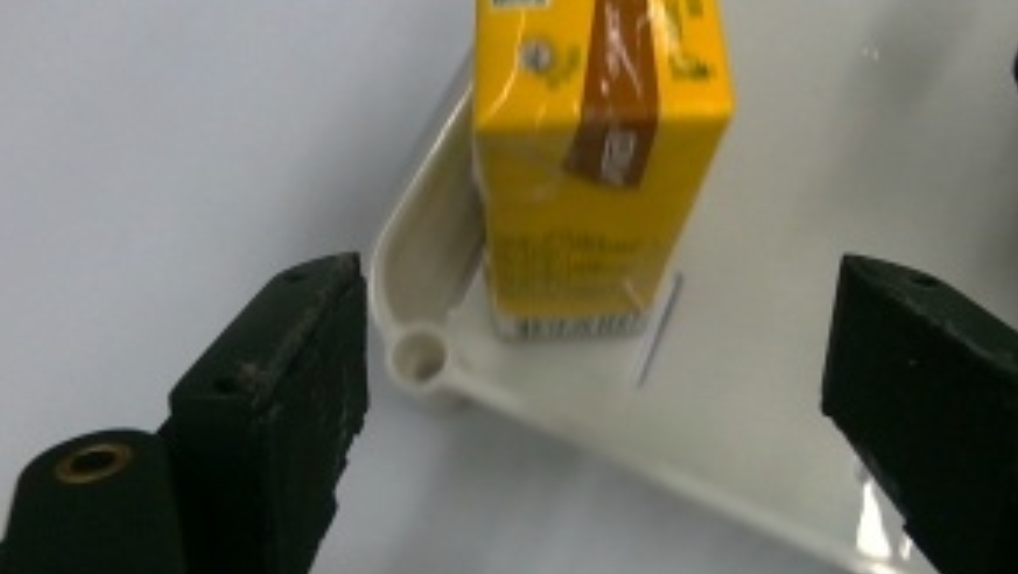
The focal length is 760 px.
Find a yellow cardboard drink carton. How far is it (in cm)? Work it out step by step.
Pixel: (599, 57)
Endpoints: (477, 87), (729, 87)
Size in pixels = 729 - 477 = 252 px
True size ~ 3.9 cm
Depth = focal length * true size / size in pixels = 760 * 3.9 / 252 = 11.8 cm
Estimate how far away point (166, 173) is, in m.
0.235
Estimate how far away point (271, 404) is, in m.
0.069
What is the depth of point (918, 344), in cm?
8.4
